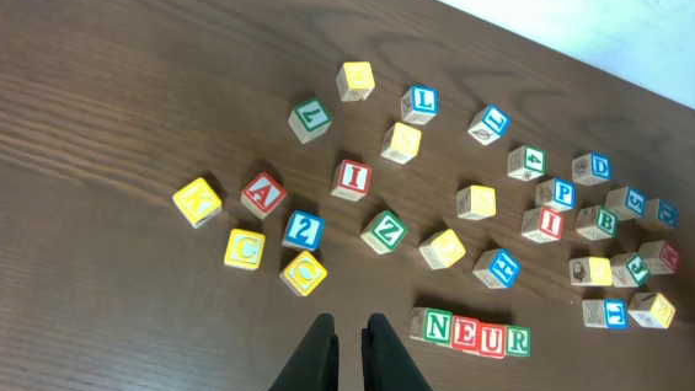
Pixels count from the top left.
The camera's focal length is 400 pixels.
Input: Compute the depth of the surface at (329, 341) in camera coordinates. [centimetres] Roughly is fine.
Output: 8
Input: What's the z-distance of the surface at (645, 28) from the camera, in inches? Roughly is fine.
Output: 20
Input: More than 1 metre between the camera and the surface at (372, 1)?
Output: no
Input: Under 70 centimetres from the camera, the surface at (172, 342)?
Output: yes
